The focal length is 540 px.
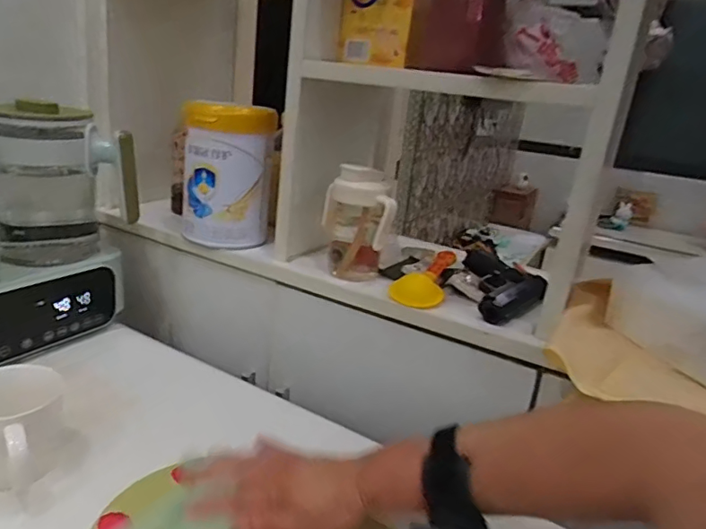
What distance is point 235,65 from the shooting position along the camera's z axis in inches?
45.59

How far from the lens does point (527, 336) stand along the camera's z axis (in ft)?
1.989

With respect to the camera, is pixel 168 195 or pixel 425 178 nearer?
pixel 168 195

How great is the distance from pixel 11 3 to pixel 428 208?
2.379 metres

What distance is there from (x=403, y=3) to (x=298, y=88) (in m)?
0.168

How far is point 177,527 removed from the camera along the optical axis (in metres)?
0.433

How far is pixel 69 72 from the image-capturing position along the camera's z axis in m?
0.810

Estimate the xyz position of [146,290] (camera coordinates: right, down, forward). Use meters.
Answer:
(-0.341, 0.042, 0.864)

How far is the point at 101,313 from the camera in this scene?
0.720 m

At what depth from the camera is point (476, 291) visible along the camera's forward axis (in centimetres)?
68.1

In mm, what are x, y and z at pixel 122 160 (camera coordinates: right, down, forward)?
(-303, -137, 685)

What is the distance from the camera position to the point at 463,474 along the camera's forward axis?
1.338ft

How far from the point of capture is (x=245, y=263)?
2.470 feet

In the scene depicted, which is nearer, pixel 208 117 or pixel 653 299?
pixel 653 299

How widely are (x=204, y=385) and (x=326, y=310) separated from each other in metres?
0.183

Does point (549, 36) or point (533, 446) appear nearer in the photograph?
point (533, 446)

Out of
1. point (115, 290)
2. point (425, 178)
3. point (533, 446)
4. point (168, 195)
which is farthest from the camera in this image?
point (425, 178)

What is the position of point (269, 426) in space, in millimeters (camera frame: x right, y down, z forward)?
(-90, 174, 572)

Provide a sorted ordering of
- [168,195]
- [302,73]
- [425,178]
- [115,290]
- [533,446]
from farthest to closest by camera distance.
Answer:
[425,178], [168,195], [115,290], [302,73], [533,446]

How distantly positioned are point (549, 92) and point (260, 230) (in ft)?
1.413

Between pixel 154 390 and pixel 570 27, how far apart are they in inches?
27.45

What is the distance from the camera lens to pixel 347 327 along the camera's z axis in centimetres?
71.0

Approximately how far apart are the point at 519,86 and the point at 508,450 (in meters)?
0.349
